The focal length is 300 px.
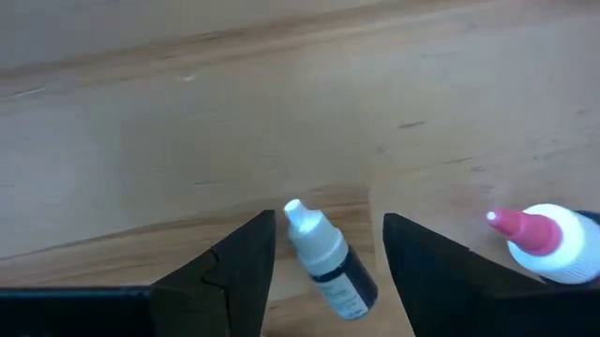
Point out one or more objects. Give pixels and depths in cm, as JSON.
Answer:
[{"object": "red-tipped bottle", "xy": [543, 245], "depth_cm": 10.8}, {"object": "small white-capped dropper bottle", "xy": [327, 265], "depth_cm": 10.1}]

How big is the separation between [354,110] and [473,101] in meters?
0.047

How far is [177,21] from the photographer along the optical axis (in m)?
0.089

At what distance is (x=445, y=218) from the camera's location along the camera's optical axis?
0.416 feet

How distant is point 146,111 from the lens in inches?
3.74

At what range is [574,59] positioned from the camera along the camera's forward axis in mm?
116

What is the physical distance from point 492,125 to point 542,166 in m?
0.033

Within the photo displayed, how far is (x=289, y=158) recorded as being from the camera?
0.353 feet

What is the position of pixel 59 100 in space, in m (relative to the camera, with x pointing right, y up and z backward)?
(-0.073, 0.021, -0.090)

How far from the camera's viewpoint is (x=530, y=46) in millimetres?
111

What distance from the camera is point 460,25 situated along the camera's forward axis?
10.5 cm

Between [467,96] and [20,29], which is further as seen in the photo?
[467,96]

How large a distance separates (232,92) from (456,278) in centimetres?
8.1

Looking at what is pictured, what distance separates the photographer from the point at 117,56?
8.9 cm

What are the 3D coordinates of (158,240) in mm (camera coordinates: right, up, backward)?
(-51, -25, -108)

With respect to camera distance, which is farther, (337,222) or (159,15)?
(337,222)

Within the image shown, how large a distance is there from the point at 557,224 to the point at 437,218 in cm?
4.0
